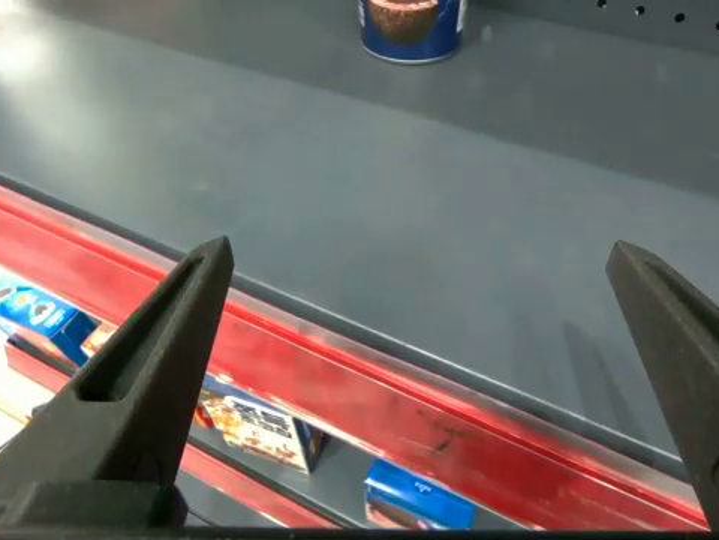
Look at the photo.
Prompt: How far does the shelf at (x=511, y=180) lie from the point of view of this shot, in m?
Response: ~0.237 m.

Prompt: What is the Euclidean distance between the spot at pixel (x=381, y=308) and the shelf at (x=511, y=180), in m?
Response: ~0.099 m.

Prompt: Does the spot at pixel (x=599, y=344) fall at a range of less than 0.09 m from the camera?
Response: No.

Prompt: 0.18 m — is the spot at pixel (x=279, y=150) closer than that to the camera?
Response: No.

